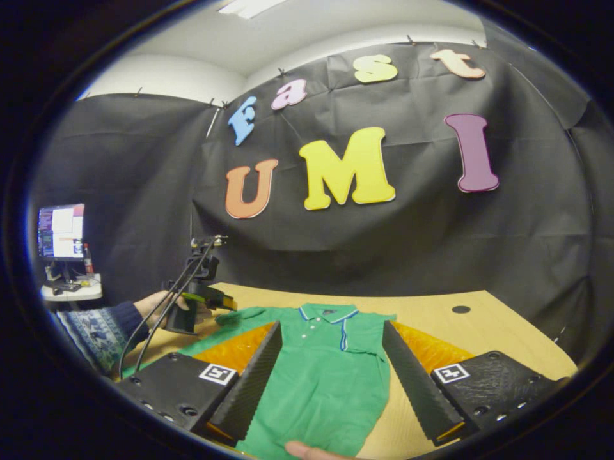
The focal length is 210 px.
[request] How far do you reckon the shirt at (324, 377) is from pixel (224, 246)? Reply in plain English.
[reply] Somewhere around 85.4 centimetres.
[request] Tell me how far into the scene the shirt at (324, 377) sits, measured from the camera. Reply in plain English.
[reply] That's 26.1 centimetres.
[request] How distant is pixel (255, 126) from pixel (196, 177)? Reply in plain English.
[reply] Close to 48.6 centimetres.
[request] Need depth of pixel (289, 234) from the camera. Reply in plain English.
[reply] 80.0 centimetres.
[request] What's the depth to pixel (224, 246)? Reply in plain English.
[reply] Roughly 97.1 centimetres.
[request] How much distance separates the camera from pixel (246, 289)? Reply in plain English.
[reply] 81.9 centimetres, roughly.
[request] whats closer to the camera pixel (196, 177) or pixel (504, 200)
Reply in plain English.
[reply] pixel (504, 200)
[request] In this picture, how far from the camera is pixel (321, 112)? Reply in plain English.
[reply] 74.9 centimetres, roughly.
